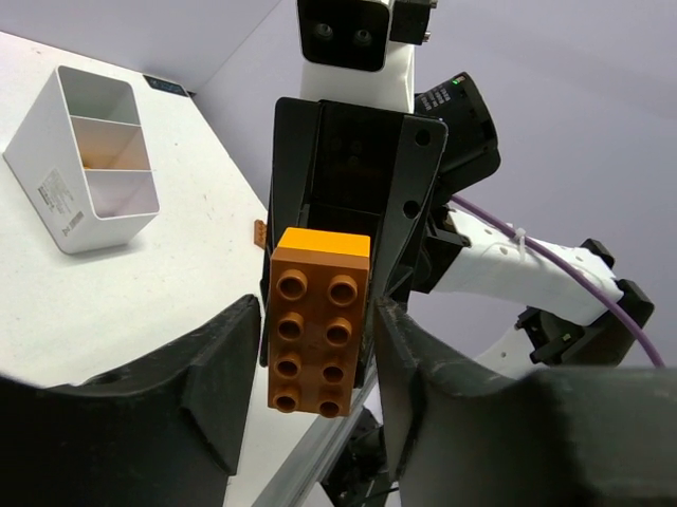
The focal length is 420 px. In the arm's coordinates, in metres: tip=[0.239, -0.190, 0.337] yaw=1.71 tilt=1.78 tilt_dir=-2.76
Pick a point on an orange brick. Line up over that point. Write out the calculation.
Orange brick: pixel (319, 322)
Going straight down, the gripper lands at: (315, 304)
Error right in the picture ≈ 0.000 m
Error up in the picture ≈ -0.011 m
Picture right, in the arm's axes = (cos(yaw), sin(yaw)) = (cos(1.71), sin(1.71)) = (-0.139, 0.990)
Picture up, in the arm's axes = (-sin(yaw), cos(yaw)) = (-0.990, -0.139)
Move = error right × picture right + error up × picture up = 0.000 × (-0.139, 0.990) + (-0.011) × (-0.990, -0.139) = (0.011, 0.002) m
Goal = tip + move = (0.239, -0.190) + (0.011, 0.002) = (0.250, -0.188) m
Distance to move = √(0.011² + 0.002²) = 0.011 m
Lined up to begin with (within 0.02 m)? 0.011 < 0.02, so yes
